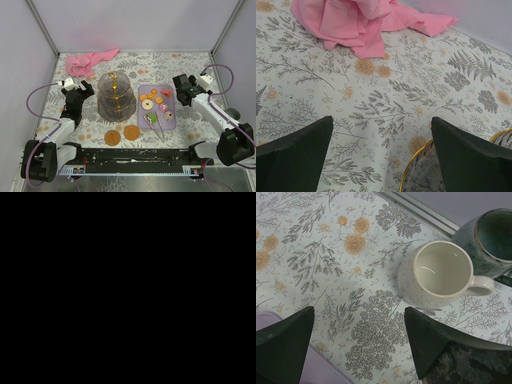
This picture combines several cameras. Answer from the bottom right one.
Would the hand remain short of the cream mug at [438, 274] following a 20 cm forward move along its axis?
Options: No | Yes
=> No
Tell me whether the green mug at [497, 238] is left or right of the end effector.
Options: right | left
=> right
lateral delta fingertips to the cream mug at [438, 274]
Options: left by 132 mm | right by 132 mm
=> right by 132 mm
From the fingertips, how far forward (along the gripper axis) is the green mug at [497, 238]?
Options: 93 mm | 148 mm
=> 148 mm
